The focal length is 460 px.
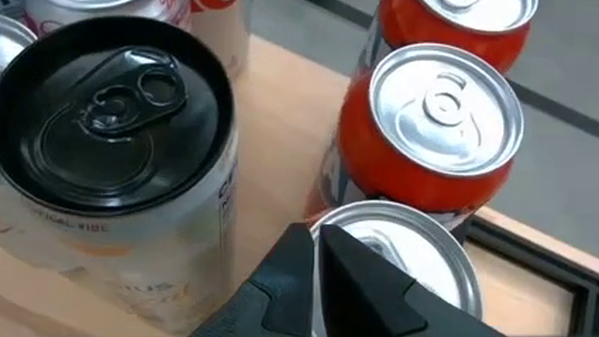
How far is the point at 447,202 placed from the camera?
0.504 feet

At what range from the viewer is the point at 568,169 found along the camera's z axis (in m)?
1.531

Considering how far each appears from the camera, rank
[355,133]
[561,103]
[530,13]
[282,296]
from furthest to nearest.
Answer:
[561,103]
[530,13]
[355,133]
[282,296]

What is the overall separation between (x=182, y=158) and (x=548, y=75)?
74.14 inches

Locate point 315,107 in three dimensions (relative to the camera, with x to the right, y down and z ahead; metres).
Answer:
(0.010, -0.039, 0.299)

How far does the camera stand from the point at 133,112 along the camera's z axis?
0.102 meters

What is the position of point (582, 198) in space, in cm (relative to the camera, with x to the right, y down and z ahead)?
(90.0, 9.4, 149.0)

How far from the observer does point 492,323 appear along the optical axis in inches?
15.77

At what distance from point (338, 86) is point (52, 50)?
0.221 metres

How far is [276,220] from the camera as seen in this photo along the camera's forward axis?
260 mm

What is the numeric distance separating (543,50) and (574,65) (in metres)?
0.124

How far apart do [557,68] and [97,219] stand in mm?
1946

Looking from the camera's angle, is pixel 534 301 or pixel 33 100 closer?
pixel 33 100

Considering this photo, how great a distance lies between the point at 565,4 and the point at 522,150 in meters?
0.765

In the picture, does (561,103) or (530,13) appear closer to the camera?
(530,13)

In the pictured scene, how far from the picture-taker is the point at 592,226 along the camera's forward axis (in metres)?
1.446

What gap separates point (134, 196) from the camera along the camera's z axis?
0.094m

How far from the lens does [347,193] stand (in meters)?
0.174

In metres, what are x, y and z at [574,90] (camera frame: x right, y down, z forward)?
(0.988, -0.279, 1.685)

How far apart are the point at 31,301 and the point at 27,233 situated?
22.9cm

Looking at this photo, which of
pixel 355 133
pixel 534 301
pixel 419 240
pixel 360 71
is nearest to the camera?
pixel 419 240

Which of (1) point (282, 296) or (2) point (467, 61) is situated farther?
(2) point (467, 61)

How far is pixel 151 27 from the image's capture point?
4.45 inches
